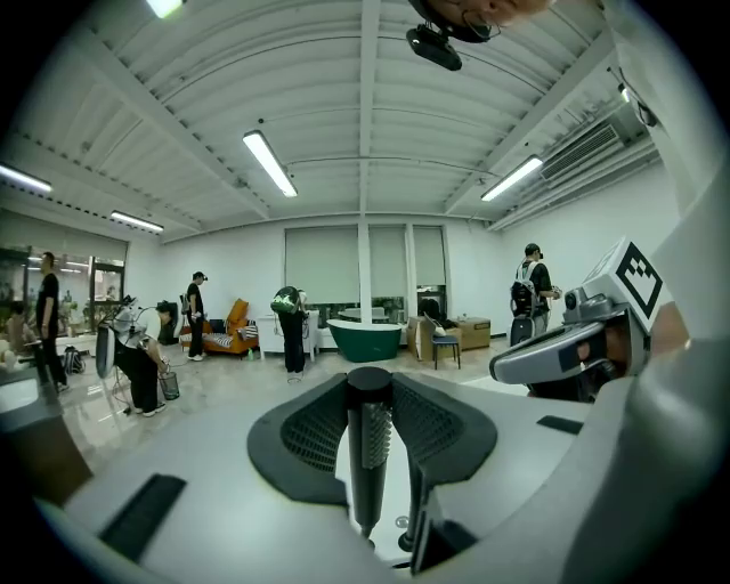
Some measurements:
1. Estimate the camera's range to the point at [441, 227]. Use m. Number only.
3.33
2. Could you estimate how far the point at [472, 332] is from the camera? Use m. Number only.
2.65
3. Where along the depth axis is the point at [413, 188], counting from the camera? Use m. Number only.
2.54
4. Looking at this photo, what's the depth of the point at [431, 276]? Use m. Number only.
3.34
